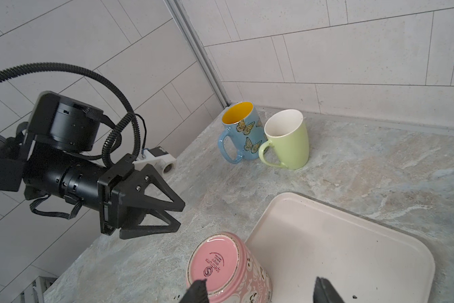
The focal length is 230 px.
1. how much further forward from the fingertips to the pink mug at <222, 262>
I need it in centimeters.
14.7
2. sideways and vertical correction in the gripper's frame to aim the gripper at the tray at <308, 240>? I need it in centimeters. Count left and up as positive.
(-8.8, -20.1)
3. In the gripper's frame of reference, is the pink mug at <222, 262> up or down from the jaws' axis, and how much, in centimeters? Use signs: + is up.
-15.3
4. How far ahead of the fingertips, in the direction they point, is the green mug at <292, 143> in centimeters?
35.9
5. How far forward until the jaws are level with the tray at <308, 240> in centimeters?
23.1
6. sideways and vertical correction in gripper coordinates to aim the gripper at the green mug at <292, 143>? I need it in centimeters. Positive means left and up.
(-7.1, -8.8)
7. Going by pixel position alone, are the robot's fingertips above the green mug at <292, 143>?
no
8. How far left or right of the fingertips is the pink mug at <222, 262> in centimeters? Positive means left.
+4.5
